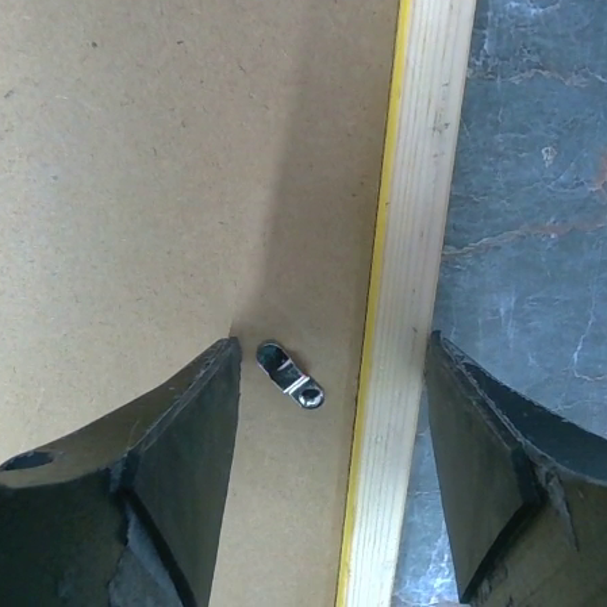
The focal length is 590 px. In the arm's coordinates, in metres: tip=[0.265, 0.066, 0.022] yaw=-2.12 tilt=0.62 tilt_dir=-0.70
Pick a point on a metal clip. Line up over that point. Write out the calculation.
Metal clip: pixel (296, 383)
Spot straight below the gripper: (327, 329)
Offset right in the picture ≈ -0.009 m
Offset up in the picture ≈ -0.015 m
Picture right, in the arm's axes = (cos(yaw), sin(yaw)) = (cos(-2.12), sin(-2.12)) = (-0.522, -0.853)
Picture up, in the arm's axes = (-sin(yaw), cos(yaw)) = (0.853, -0.522)
Move = offset right × picture right + offset up × picture up = -0.009 × (-0.522, -0.853) + (-0.015) × (0.853, -0.522) = (-0.008, 0.016) m
Target = tip + move = (0.265, 0.066) + (-0.008, 0.016) = (0.257, 0.082) m
Length of the move = √((-0.008)² + 0.016²) = 0.018 m
Lined up to begin with (within 0.02 m)? 0.018 < 0.02, so yes
